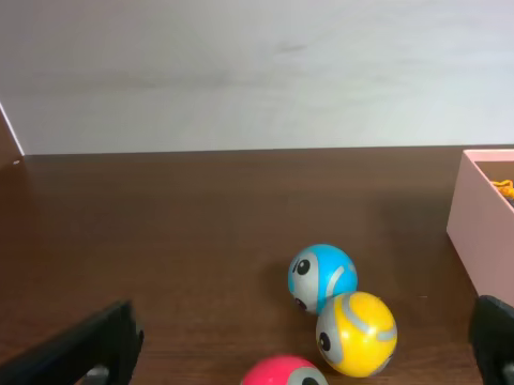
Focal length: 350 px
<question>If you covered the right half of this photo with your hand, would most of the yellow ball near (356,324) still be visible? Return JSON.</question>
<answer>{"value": "no"}</answer>
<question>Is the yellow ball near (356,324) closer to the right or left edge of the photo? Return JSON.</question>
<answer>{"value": "right"}</answer>
